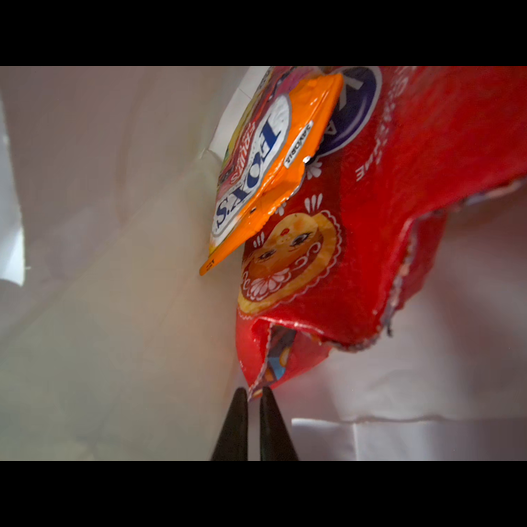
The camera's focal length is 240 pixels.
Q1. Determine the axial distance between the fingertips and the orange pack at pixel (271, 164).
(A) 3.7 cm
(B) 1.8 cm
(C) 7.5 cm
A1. (C)

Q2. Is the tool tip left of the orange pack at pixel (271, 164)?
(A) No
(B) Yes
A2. (B)

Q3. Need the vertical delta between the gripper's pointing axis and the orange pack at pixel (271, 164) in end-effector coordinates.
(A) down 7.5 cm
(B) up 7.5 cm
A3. (B)

